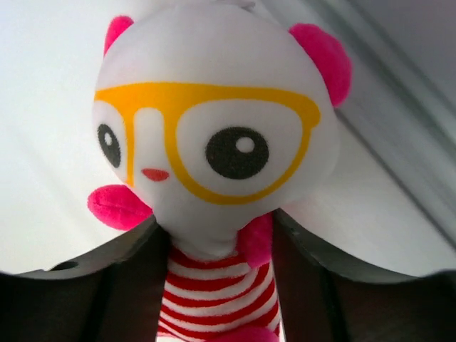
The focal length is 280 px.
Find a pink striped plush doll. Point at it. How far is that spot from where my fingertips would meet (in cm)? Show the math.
Where the fingertips would meet: pixel (220, 211), depth ≈ 14.9 cm
Pink striped plush doll: pixel (217, 99), depth ≈ 9.2 cm
Forward = object depth − fingertip depth = 9.2 − 14.9 = -5.7 cm
Right of the fingertips ≈ 0.0 cm
Down from the fingertips ≈ -4.5 cm
Distance = √(forward² + right² + down²) = √((-5.7)² + 0.0² + (-4.5)²) = 7.3 cm
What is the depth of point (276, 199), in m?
0.109
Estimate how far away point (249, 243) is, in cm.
11.6
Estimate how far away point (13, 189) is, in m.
0.262
